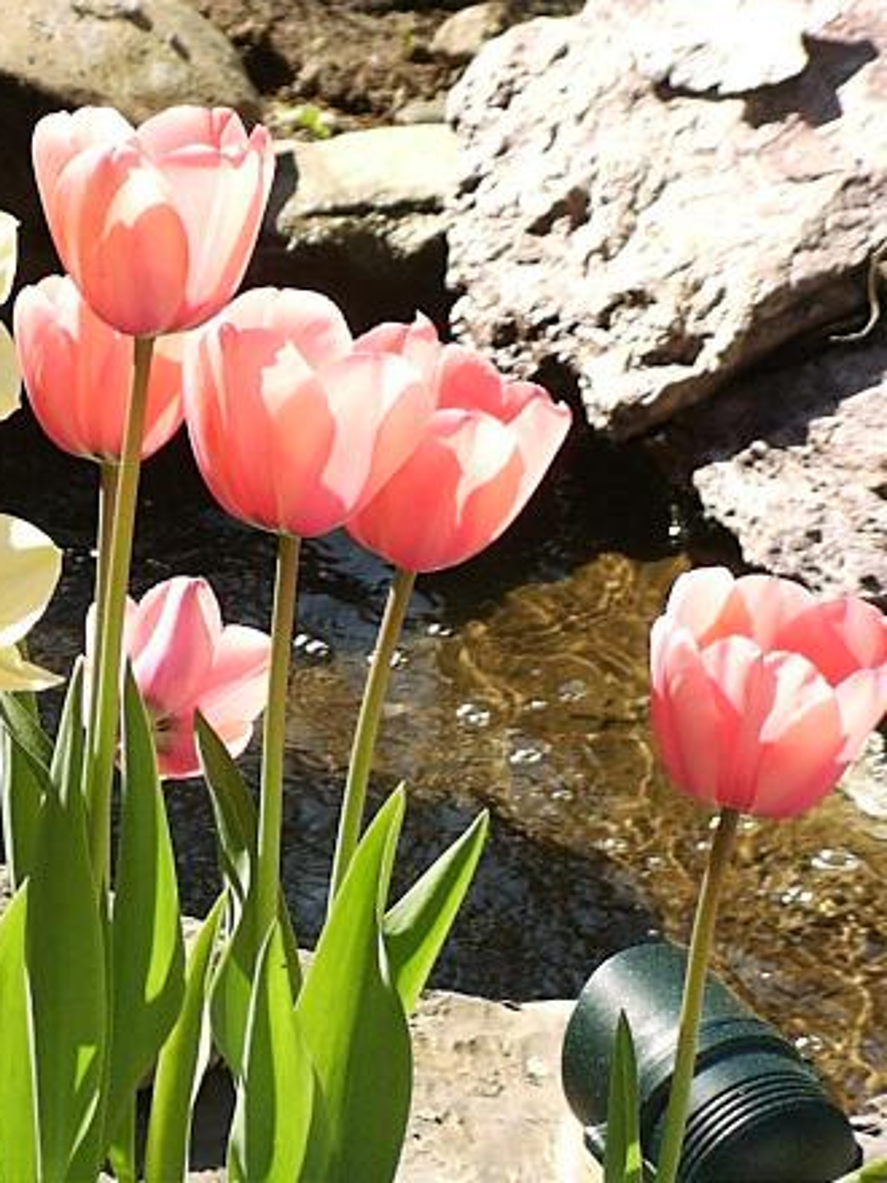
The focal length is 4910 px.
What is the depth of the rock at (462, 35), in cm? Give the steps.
Opposite edges: (438, 56), (498, 2)
Actual span ~ 10.3 cm
Span in the image = sqrt((498 - 438)**2 + (56 - 2)**2) = 81 px
Depth = focal length * actual span / span in the image = 4910 * 10.3 / 81 = 624.4 cm
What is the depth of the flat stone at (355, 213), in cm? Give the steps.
Opposite edges: (263, 226), (449, 226)
Actual span ~ 18.2 cm
Span in the image = 449 - 263 = 186 px
Depth = focal length * actual span / span in the image = 4910 * 18.2 / 186 = 480.4 cm
